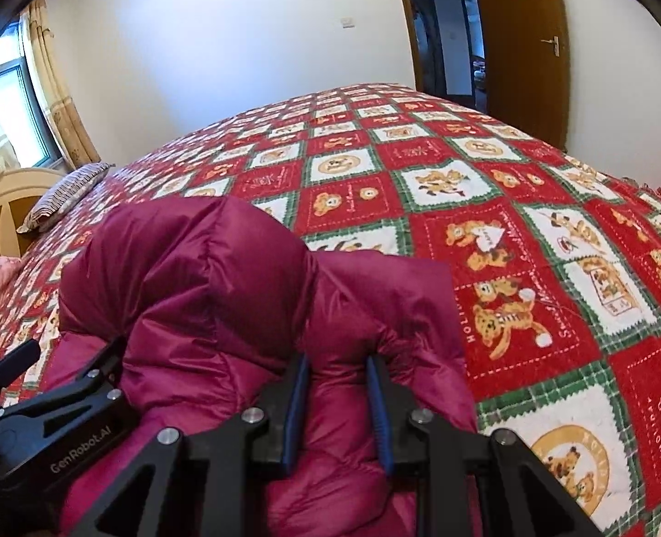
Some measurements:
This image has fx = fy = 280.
how far away is the surface at (125, 377) from the camera in this shot
Tell me briefly.
Answer: Approximately 3.7 inches.
How much more distant than the surface at (388, 369) is the surface at (458, 207)? Answer in a sentence.
Answer: The surface at (458, 207) is 4.0 inches farther back.
Estimate the depth separation of the surface at (251, 81) relative to the surface at (331, 308). Answer in a sentence.
Answer: Depth difference is 60.6 inches.
what depth is the surface at (191, 140) at
Tell me briefly.
Answer: Close to 34.4 inches.
Is the surface at (291, 138) more distant from the camera than 25 inches? True or false?
Answer: false
Q: distance between the surface at (251, 81) and the surface at (291, 138)? Answer in a sentence.
Answer: My estimate is 67.4 inches.
